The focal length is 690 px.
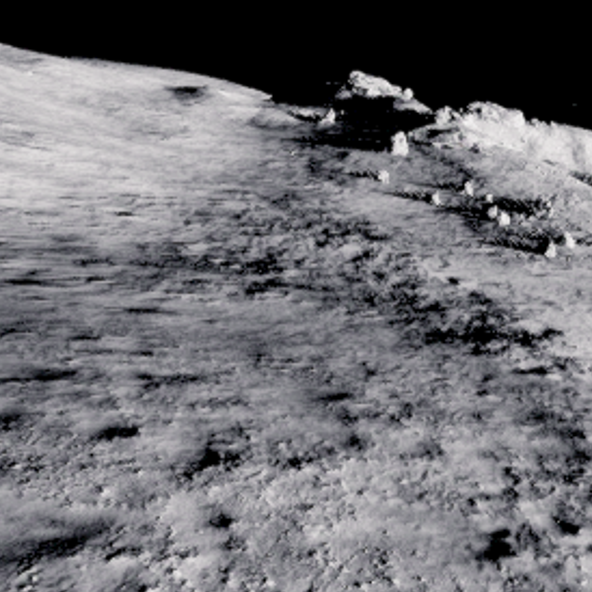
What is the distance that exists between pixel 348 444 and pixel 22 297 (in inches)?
320

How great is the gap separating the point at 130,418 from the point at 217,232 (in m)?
24.3

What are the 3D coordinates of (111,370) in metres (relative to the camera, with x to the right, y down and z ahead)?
(-2.56, 0.93, 10.46)

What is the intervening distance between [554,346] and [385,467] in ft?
43.7

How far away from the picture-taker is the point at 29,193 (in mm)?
32146

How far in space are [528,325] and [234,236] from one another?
1425 centimetres

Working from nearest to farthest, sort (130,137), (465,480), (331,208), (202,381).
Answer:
1. (465,480)
2. (202,381)
3. (331,208)
4. (130,137)

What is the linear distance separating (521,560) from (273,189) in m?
50.1

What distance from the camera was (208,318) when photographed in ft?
51.3

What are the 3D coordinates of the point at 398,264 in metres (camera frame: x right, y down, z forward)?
(4.81, -1.61, 32.10)

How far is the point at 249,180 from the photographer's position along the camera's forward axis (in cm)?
5919

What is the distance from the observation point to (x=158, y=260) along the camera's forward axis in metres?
23.8

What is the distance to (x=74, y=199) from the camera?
33.3m

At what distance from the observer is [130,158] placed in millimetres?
54771

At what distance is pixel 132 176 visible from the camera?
4605 centimetres

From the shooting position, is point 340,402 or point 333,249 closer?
point 340,402

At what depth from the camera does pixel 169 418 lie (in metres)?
9.01

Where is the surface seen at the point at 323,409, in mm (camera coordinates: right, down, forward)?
(432, 1520, 10520)

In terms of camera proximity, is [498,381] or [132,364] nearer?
[132,364]

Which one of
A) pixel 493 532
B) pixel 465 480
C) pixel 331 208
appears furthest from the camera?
pixel 331 208

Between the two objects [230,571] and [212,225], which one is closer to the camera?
[230,571]

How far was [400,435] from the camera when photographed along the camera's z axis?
10.2m

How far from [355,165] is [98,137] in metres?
27.5
